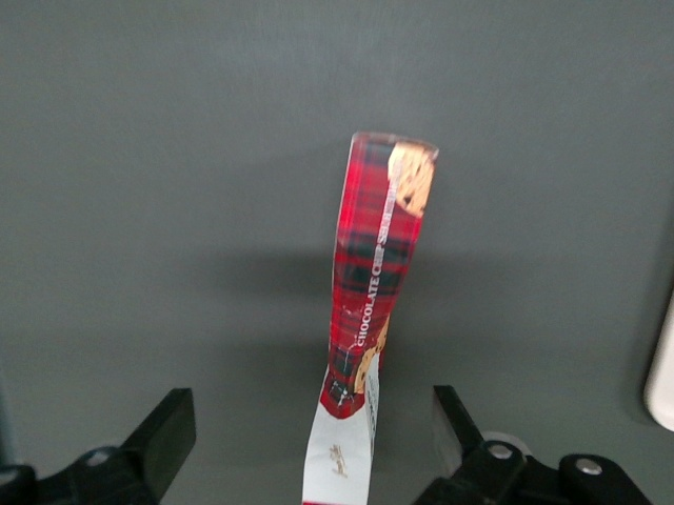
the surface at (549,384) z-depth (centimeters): 32.9
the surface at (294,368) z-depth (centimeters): 32.9
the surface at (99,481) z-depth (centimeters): 9.4
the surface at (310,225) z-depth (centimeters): 29.6
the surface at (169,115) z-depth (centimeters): 27.8
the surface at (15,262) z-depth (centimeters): 30.9
